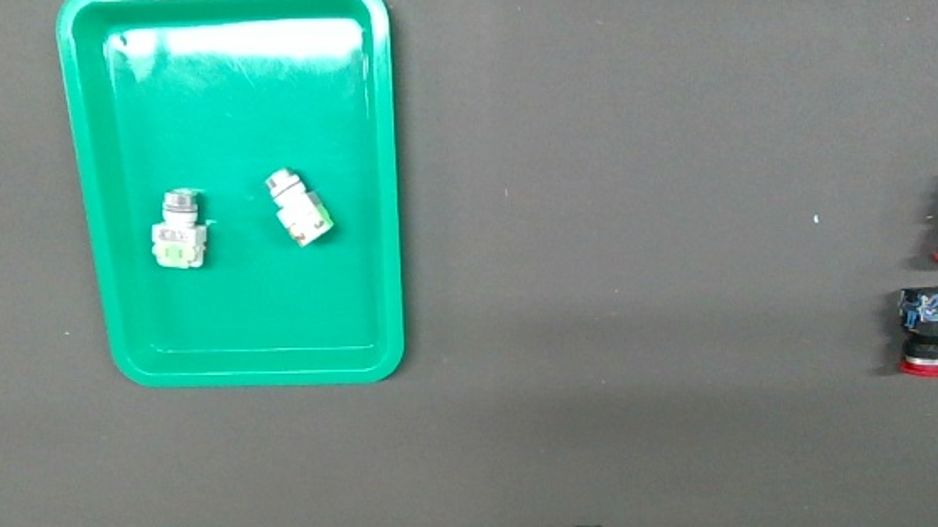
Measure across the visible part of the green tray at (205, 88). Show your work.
Actual size ≈ 26.4 cm
Edge pixels: (83, 191), (396, 176)
Apparent size = √((396 - 83)² + (191 - 176)²) = 313 px
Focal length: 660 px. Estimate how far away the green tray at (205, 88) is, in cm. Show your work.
Depth = focal length × actual size / apparent size = 660 × 26.4 / 313 = 55.7 cm
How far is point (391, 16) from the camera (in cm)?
52.7
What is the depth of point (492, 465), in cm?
63.5
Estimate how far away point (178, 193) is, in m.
0.556
